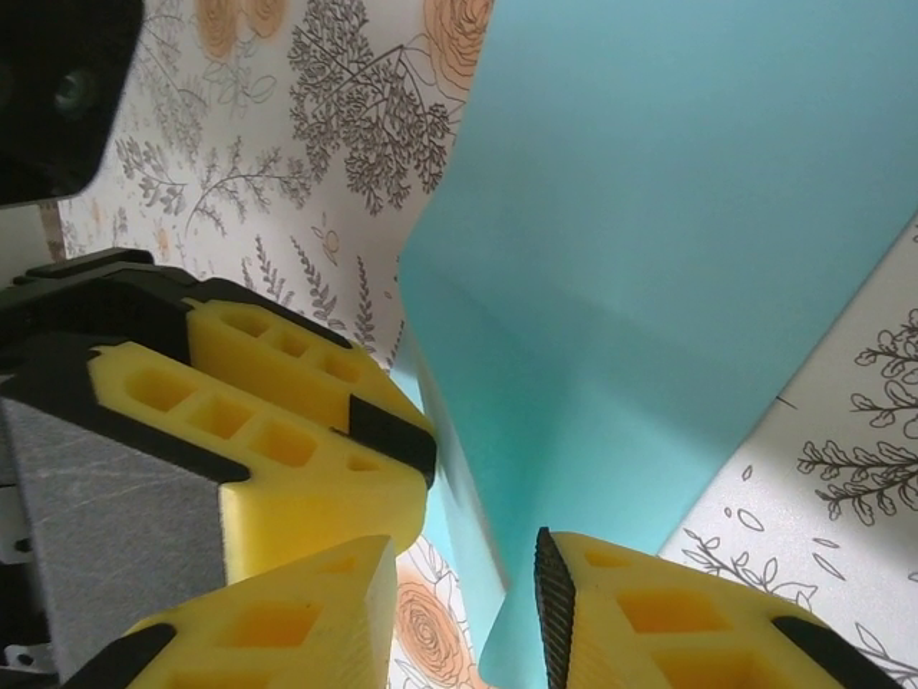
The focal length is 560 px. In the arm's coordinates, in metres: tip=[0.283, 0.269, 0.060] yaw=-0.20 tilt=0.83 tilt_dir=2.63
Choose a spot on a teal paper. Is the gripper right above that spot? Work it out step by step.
Teal paper: pixel (680, 183)
Going straight down, the gripper lands at: (622, 468)
Gap right in the picture: about 0.010 m
Gap up in the picture: about 0.061 m
Picture right, in the arm's axes = (cos(yaw), sin(yaw)) = (cos(-0.20), sin(-0.20)) = (0.980, -0.199)
Picture up, in the arm's axes = (-sin(yaw), cos(yaw)) = (0.199, 0.980)
Move = gap right * picture right + gap up * picture up = 0.010 * (0.980, -0.199) + 0.061 * (0.199, 0.980) = (0.022, 0.058) m
Target = tip + move = (0.283, 0.269) + (0.022, 0.058) = (0.305, 0.327) m
Length of the move = sqrt(0.022^2 + 0.058^2) = 0.062 m
Lined up (within 0.02 m)? 0.062 >= 0.02, so no
